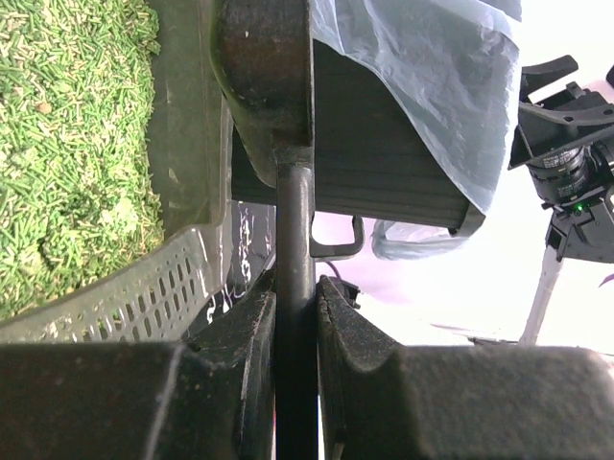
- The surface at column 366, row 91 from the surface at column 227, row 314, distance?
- about 19.9 cm
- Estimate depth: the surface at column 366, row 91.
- about 24.9 cm
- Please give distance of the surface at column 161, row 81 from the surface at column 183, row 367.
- about 27.9 cm
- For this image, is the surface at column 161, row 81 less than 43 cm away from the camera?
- yes
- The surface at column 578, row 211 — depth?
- about 43.8 cm
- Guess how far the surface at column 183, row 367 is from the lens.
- about 4.0 cm
